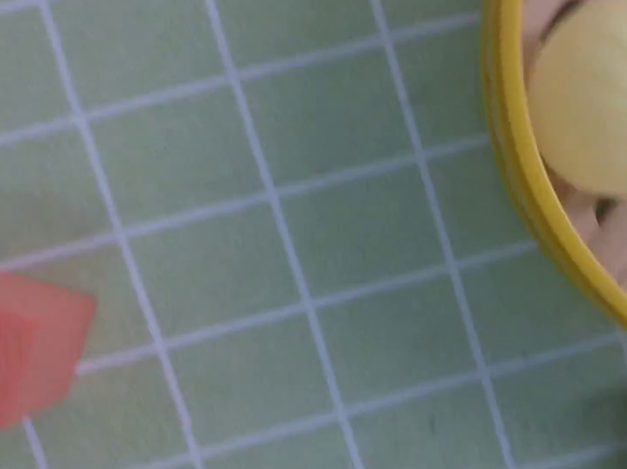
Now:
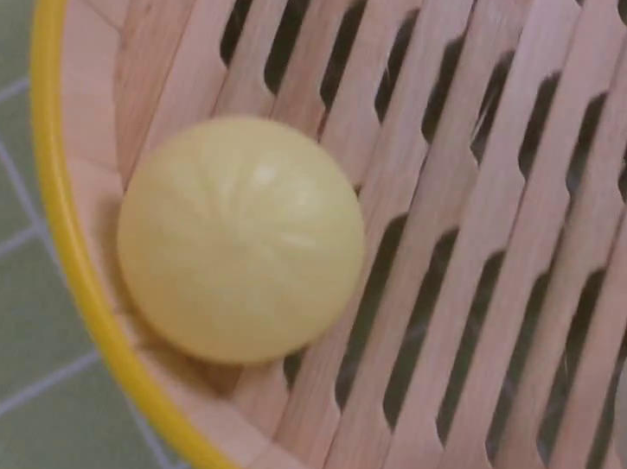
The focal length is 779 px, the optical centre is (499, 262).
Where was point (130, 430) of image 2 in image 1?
[422, 227]
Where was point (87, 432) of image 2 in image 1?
[385, 220]
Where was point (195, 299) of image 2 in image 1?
[585, 124]
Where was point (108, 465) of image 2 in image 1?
[398, 253]
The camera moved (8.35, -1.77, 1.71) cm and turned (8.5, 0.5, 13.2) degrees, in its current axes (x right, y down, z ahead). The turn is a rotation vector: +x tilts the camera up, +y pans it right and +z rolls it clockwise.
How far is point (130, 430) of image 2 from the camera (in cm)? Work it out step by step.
Match in image 1: (422, 227)
Lens distortion: small
Corrected for the turn = (422, 227) rotated by (-8.5, -0.5, -13.2) degrees = (422, 361)
Parallax in x = 422 - 130 = 292 px
Pixels from centre = 422 - 499 = -77 px
Depth = (focal length * move right - pixels from centre * move ahead) / parallax = (779 * 8.35 - (-77) * 1.71) / 292 = (6504.65 - (-131.67)) / 292 = 6636.32 / 292 = 22.7 cm
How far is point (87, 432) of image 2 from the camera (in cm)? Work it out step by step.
Match in image 1: (385, 220)
Lens distortion: small
Corrected for the turn = (385, 220) rotated by (-8.5, -0.5, -13.2) degrees = (384, 363)
Parallax in x = 384 - 87 = 297 px
Pixels from centre = 384 - 499 = -115 px
Depth = (focal length * move right - pixels from centre * move ahead) / parallax = (779 * 8.35 - (-115) * 1.71) / 297 = (6504.65 - (-196.65)) / 297 = 6701.3 / 297 = 22.6 cm
